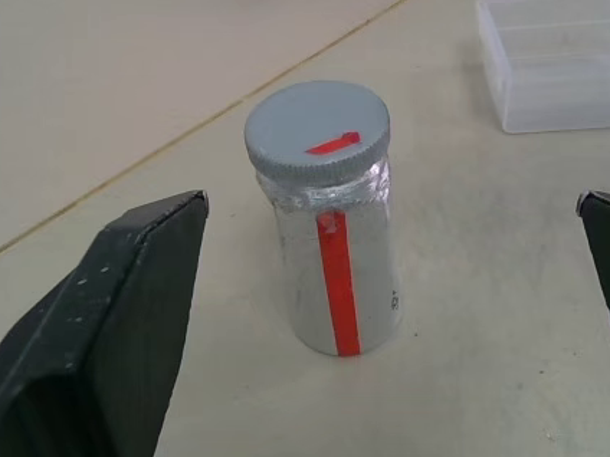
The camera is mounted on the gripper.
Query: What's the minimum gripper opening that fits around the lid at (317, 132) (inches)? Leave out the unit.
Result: 1.9
